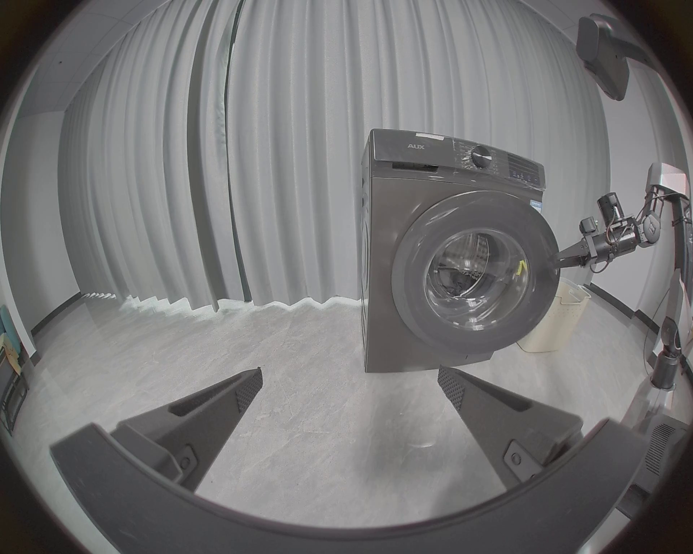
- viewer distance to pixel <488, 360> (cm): 71
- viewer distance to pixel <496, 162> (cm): 38
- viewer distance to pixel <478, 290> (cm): 59
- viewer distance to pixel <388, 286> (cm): 54
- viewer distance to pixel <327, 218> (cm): 102
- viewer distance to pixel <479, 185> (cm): 41
